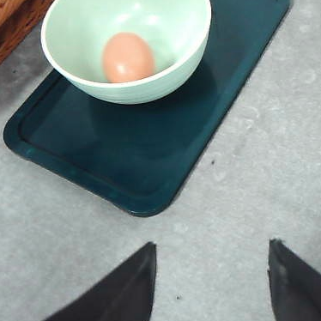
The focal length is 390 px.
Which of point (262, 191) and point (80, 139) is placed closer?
point (262, 191)

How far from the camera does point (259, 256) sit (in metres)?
0.271

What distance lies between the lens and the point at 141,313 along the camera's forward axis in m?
0.104

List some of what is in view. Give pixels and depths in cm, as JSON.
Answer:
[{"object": "egg", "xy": [128, 57], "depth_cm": 31.2}]

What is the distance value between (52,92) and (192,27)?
5.45 inches

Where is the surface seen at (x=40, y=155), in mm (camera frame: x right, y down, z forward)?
(-97, -5, 334)

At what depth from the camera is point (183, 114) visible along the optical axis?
1.084ft

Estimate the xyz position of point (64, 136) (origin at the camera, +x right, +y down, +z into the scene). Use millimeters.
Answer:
(-80, -20, 341)

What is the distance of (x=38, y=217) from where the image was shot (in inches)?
12.43

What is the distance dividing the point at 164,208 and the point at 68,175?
8.2 cm

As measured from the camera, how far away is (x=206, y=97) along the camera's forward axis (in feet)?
1.095

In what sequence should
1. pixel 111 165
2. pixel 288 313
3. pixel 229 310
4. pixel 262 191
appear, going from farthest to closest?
pixel 111 165 → pixel 262 191 → pixel 229 310 → pixel 288 313

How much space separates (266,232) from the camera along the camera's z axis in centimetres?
27.7

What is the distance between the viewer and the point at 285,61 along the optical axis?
341 mm

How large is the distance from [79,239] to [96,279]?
0.033 metres

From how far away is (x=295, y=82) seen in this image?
33.0cm

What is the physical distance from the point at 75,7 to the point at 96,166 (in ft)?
0.445

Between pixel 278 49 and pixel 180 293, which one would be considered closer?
pixel 180 293
